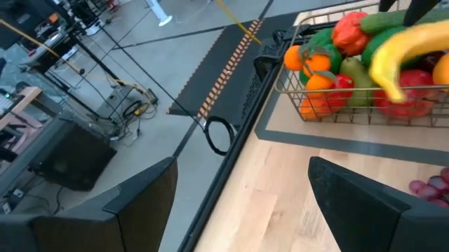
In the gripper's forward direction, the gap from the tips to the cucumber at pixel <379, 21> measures 11.8 inches.
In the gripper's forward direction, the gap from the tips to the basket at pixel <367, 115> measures 11.8 inches.
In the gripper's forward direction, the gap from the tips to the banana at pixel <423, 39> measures 8.9 inches.
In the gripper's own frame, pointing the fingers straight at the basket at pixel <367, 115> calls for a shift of 9.7 inches to the right and 2.5 inches down.
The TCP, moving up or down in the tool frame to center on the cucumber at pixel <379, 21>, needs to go 3.7 inches up.
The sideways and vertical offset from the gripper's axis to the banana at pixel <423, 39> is 9.9 inches to the right and 2.5 inches up.
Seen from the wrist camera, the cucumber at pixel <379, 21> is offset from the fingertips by 9.2 inches to the right.
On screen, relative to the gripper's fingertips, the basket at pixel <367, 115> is higher.
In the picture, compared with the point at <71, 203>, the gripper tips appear higher.
